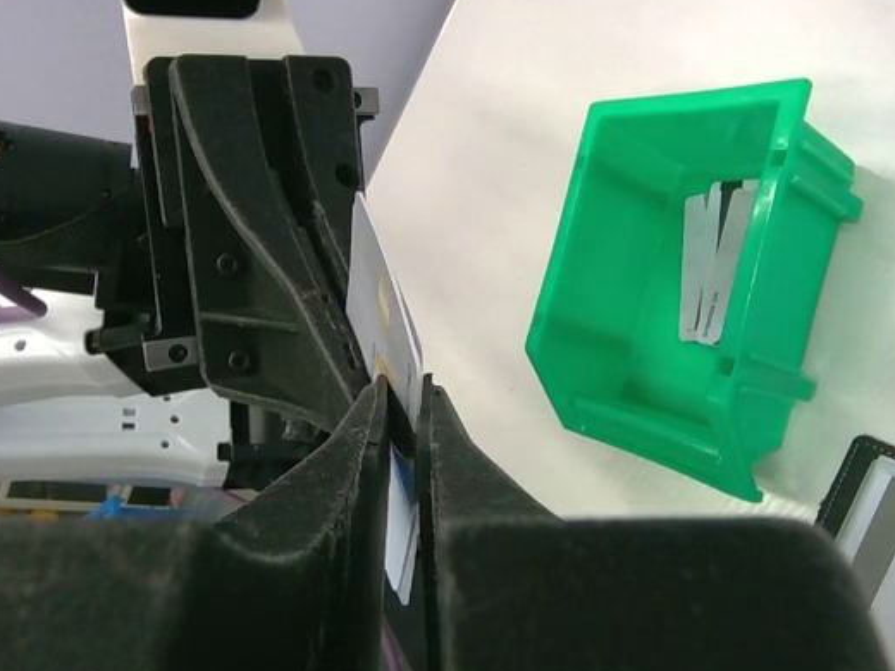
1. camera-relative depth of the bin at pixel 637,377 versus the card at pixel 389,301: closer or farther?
farther
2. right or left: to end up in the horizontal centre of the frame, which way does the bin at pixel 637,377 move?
left
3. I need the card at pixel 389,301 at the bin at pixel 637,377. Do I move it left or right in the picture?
right
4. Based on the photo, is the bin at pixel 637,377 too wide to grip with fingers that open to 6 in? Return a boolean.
false
